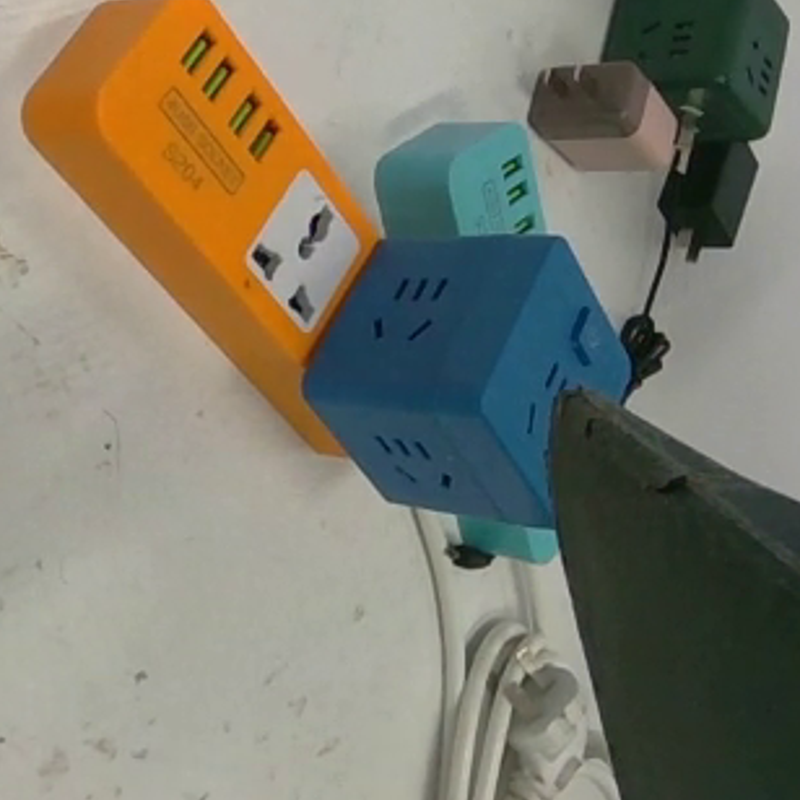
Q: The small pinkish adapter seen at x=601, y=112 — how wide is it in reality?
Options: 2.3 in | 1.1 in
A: 2.3 in
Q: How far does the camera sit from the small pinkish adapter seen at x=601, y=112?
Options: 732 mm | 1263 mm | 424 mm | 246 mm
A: 424 mm
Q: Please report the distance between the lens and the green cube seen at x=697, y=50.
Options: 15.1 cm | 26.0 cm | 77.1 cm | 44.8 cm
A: 44.8 cm
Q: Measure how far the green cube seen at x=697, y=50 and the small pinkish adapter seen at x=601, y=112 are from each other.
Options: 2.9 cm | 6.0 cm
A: 6.0 cm
